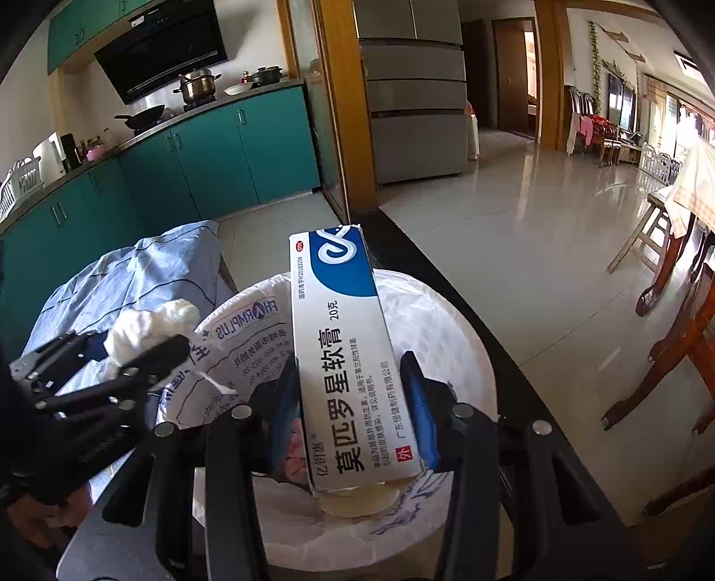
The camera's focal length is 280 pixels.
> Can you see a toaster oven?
No
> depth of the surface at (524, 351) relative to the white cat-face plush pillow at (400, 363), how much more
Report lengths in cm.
No white cat-face plush pillow visible
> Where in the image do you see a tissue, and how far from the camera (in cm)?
(148, 324), 12.4 cm
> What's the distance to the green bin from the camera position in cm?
Green bin not visible
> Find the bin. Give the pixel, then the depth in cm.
(447, 313), 23.1 cm
